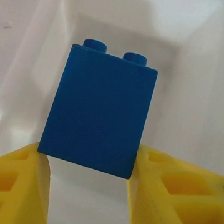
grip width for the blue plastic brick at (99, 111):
3.2 centimeters
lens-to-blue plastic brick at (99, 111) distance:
8.3 centimeters
